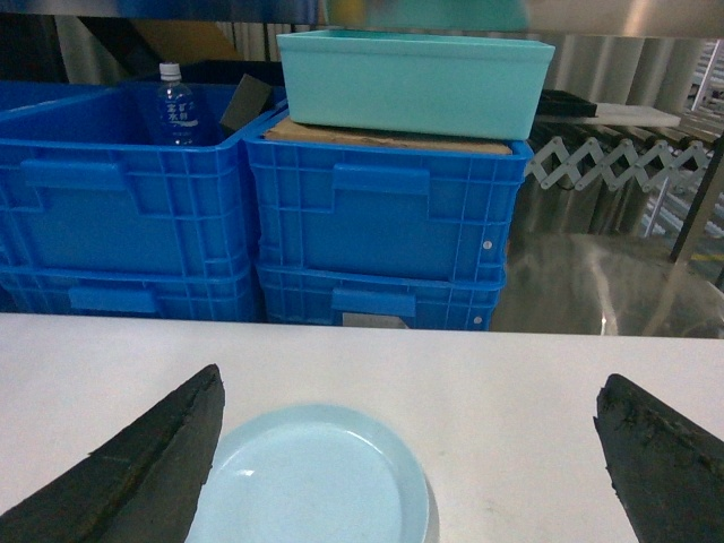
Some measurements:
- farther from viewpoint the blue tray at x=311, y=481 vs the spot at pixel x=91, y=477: the blue tray at x=311, y=481
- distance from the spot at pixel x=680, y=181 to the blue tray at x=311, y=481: 59.0 inches
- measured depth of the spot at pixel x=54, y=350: 19.6 inches
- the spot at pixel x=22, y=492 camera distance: 13.9 inches
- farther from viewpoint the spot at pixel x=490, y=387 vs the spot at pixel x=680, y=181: the spot at pixel x=680, y=181
